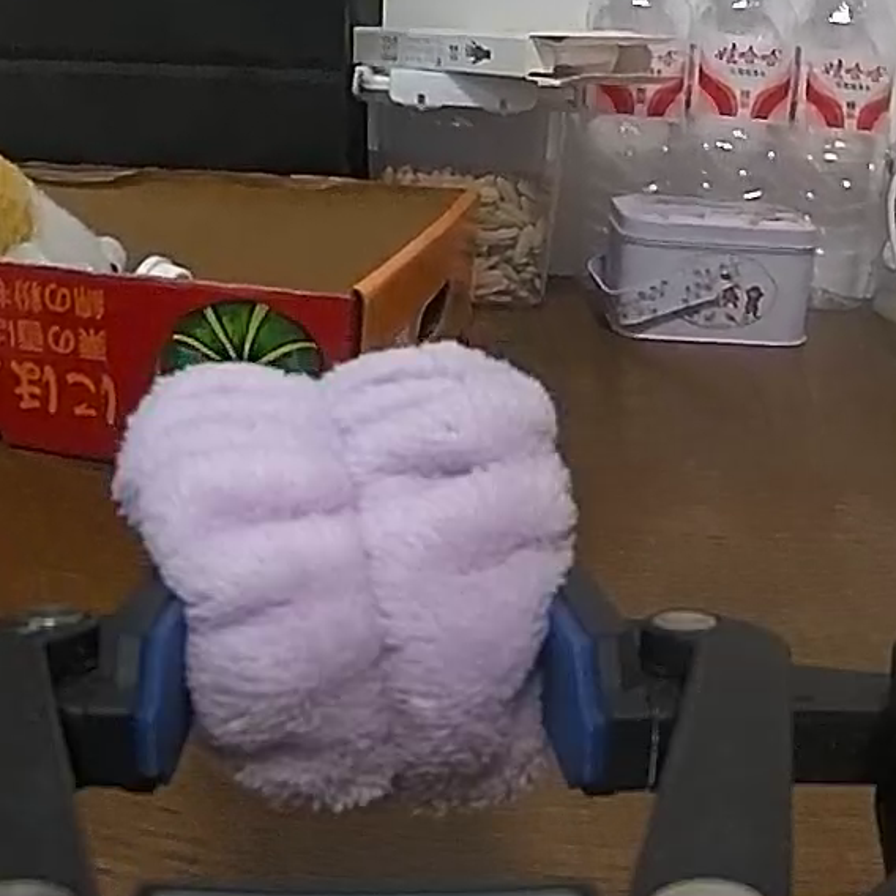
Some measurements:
**Question:** What is the depth value of the fluffy purple towel? Give it in cm.
**Answer:** 12.0 cm.

**Question:** Determine whether the fluffy purple towel is wider than 2 cm.
**Answer:** Yes.

